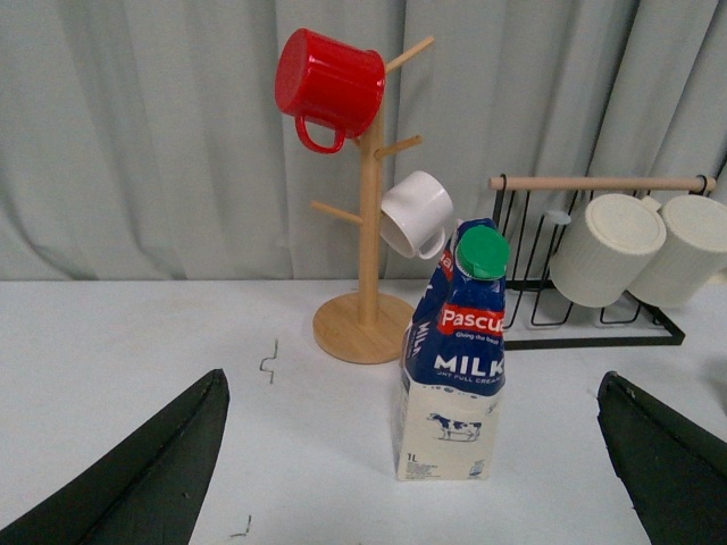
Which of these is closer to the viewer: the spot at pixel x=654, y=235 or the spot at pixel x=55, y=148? the spot at pixel x=654, y=235
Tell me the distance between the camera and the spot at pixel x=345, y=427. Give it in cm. 40.7cm
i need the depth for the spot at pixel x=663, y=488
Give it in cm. 8.1cm
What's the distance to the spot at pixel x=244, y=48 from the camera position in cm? 44.0cm
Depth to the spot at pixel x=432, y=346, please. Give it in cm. 28.3cm
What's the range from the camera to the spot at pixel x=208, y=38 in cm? 43.0cm
